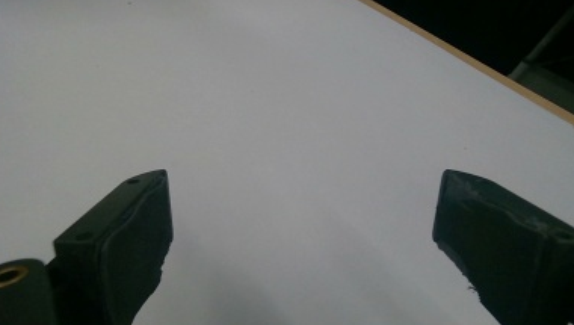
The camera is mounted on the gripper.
Depth reading at the spot at pixel (x=154, y=43)? Answer: 10 in
Based on this photo, what's the distance between the spot at pixel (x=342, y=121) and the spot at pixel (x=150, y=164)? Answer: 5 in
What distance is the spot at pixel (x=413, y=313) from the camera at? Answer: 6 in
What distance is the spot at pixel (x=24, y=251) from the camera at? Answer: 5 in
From the camera, how far is the spot at pixel (x=342, y=121)? Answer: 9 in
Relative to the camera, is the spot at pixel (x=82, y=11) nearer than the spot at pixel (x=547, y=2)? Answer: Yes
